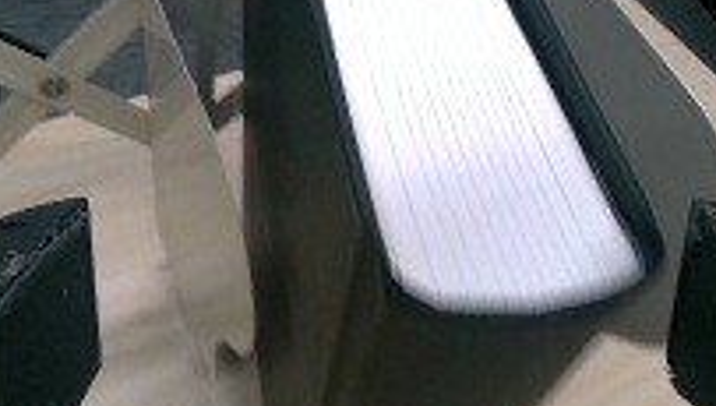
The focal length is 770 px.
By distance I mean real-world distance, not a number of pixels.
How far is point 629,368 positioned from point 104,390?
0.220 meters

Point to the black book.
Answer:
[347, 312]

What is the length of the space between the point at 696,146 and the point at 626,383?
0.178m

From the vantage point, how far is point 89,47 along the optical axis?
0.767ft

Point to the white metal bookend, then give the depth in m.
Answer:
[633,118], 0.203 m

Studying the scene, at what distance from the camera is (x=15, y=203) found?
0.332 m

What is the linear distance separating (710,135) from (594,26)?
49mm

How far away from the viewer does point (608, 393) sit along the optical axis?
1.078ft

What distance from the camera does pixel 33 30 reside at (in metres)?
1.239

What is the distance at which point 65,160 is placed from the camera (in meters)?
0.351

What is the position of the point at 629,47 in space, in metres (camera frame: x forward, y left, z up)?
(0.201, -0.070, 0.040)

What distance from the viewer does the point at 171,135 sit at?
23.8 centimetres

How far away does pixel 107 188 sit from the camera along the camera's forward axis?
34.5cm

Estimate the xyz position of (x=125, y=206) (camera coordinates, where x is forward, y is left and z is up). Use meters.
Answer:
(0.341, 0.105, -0.002)

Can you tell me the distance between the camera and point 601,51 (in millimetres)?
210
